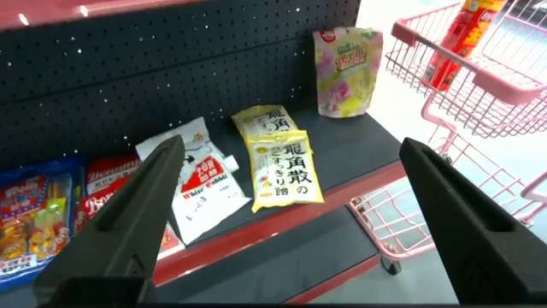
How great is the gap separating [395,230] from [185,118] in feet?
2.786

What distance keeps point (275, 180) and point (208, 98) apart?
25.6 centimetres

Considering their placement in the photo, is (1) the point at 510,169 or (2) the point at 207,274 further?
(1) the point at 510,169

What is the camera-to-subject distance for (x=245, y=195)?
0.532 meters

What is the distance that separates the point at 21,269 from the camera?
0.413 metres

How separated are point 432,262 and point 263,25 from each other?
0.970 metres

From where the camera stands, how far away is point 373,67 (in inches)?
26.13

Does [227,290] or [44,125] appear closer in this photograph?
[44,125]

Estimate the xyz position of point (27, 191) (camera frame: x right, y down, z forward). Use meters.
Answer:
(-0.443, 0.059, 0.502)

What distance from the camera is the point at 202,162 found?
535 millimetres

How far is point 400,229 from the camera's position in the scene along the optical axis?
1.046m

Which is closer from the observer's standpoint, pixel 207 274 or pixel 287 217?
pixel 287 217

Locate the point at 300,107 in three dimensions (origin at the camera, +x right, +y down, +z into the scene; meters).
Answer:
(0.073, -0.134, 0.729)

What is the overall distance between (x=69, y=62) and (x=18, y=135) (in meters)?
0.178

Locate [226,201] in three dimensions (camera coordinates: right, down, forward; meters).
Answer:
(-0.084, 0.078, 0.508)

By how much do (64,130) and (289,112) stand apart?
48.4cm

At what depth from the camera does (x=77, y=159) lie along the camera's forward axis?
56.9 centimetres

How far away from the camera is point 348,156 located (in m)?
0.614

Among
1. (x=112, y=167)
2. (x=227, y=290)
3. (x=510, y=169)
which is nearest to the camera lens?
(x=112, y=167)

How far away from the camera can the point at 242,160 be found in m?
0.596

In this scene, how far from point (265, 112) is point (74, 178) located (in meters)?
0.425

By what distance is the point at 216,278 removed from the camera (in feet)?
2.681

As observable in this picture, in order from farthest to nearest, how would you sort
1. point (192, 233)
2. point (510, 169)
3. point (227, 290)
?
1. point (510, 169)
2. point (227, 290)
3. point (192, 233)
